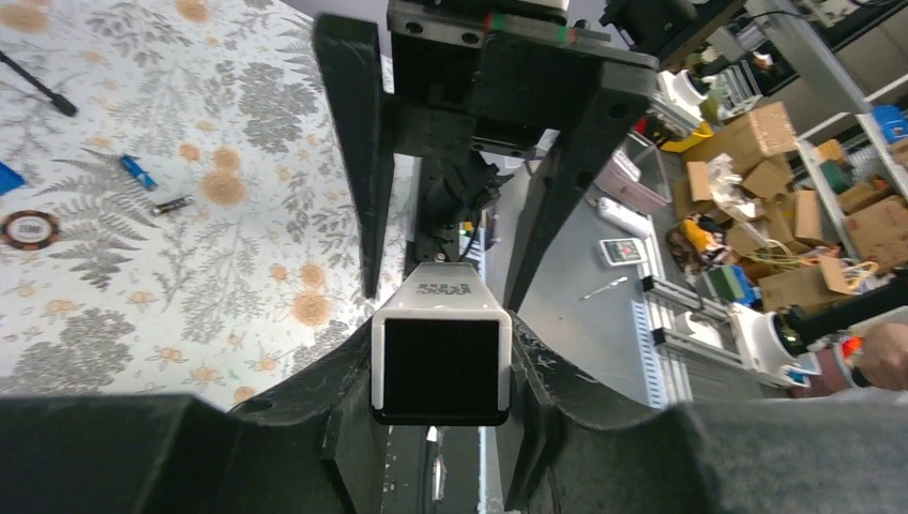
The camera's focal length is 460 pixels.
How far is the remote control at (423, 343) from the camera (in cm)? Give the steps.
Physical size: about 2.9 cm
Endpoints: (370, 343), (511, 345)
Size in the image = sqrt((511 - 370)^2 + (345 - 343)^2) = 141 px
Depth = focal length * physical size / size in the image = 460 * 2.9 / 141 = 9.5 cm
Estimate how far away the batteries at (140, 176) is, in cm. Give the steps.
Physical size: about 4.7 cm
Endpoints: (122, 156), (153, 189)
Size in the image = sqrt((153 - 122)^2 + (189 - 156)^2) = 45 px
Depth = focal length * physical size / size in the image = 460 * 4.7 / 45 = 48.0 cm
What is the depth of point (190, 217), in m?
0.491
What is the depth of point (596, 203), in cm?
93.8
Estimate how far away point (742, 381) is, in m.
0.954
